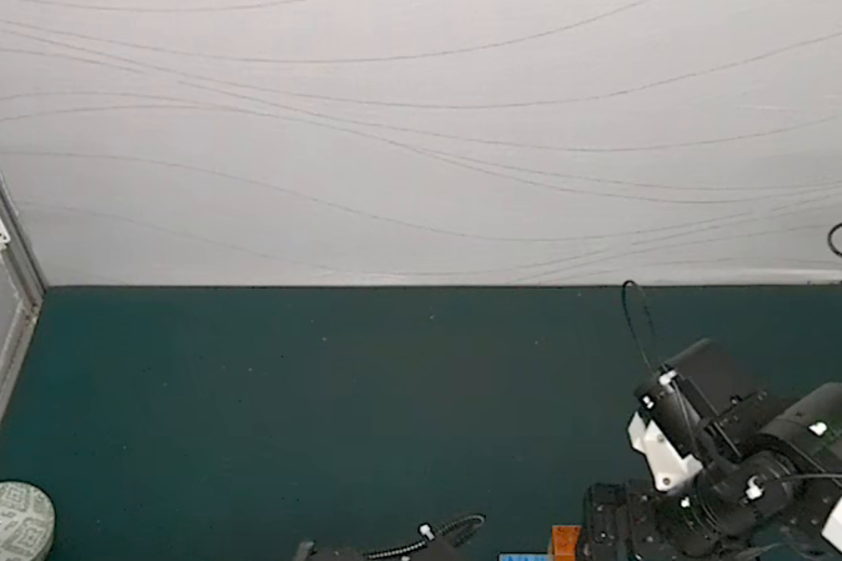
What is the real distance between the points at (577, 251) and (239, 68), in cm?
49.3
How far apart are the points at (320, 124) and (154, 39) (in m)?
0.20
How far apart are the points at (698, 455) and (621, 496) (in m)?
0.09
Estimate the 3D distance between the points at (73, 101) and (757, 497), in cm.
87.6
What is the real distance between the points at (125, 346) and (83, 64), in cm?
35.4
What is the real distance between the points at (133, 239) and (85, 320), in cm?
12.5
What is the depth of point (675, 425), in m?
0.61
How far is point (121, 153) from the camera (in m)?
1.09
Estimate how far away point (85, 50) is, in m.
1.00
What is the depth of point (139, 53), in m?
1.00
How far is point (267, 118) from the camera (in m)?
1.08
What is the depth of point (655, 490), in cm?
69.2
